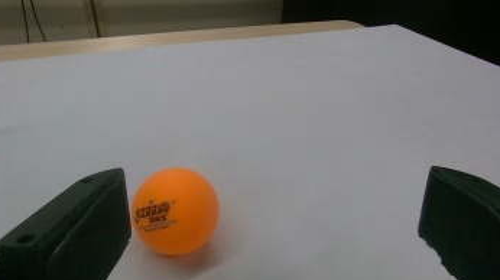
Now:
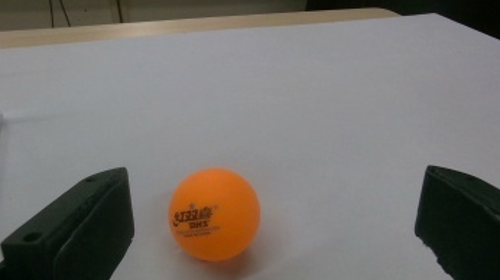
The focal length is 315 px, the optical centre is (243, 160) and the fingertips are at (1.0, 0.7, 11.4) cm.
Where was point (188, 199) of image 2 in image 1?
[148, 196]
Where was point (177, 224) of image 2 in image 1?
[138, 220]
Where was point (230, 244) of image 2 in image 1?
[188, 238]
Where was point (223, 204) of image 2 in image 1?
[180, 199]
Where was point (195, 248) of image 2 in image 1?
[156, 243]
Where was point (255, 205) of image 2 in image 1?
[213, 201]
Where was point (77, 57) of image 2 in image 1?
[49, 70]
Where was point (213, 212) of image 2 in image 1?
[170, 207]
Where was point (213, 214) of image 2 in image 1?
[170, 208]
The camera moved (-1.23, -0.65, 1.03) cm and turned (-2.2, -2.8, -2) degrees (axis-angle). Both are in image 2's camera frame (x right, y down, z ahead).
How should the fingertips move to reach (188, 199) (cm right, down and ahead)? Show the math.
Same point in image 1: (148, 196)
Lens distortion: small
With the camera's turn undone = (148, 196) rotated by (2.2, 2.8, 2) degrees = (164, 180)
Disparity in x = 164 - 188 = -24 px
Pixels from centre = 164 - 243 = -79 px
Depth = (focal length × move right - pixels from centre × move ahead) / disparity = (315 × (-1.23) - (-79) × 1.03) / (-24) = (-387.45 - (-81.37)) / (-24) = -306.08 / (-24) = 12.8 cm
Right of the camera = (x - centre x) × depth / focal length = (188 - 243) × 12.8 / 315 = -2.2 cm
Down from the camera = (y - centre y) × depth / focal length = (199 - 160) × 12.8 / 315 = 1.6 cm
From the fingertips = (right, down, depth) - fingertips = (-2.2, 1.6, 12.8) - (1.0, 0.7, 11.4) = (-3.2, 0.9, 1.4) cm
Is that point where the fingertips would close? maybe
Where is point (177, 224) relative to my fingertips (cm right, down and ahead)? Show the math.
Same point in image 1: (138, 220)
Lens distortion: small
With the camera's turn undone = (138, 220) rotated by (2.2, 2.8, 2) degrees = (154, 203)
Disparity in x = 154 - 177 = -23 px
Pixels from centre = 154 - 243 = -89 px
Depth = (focal length × move right - pixels from centre × move ahead) / disparity = (315 × (-1.23) - (-89) × 1.03) / (-23) = (-387.45 - (-91.67)) / (-23) = -295.78 / (-23) = 12.9 cm
Right of the camera = (x - centre x) × depth / focal length = (177 - 243) × 12.9 / 315 = -2.7 cm
Down from the camera = (y - centre y) × depth / focal length = (224 - 160) × 12.9 / 315 = 2.6 cm
From the fingertips = (right, down, depth) - fingertips = (-2.7, 2.6, 12.9) - (1.0, 0.7, 11.4) = (-3.7, 1.9, 1.5) cm
Is that point where the fingertips would close? no
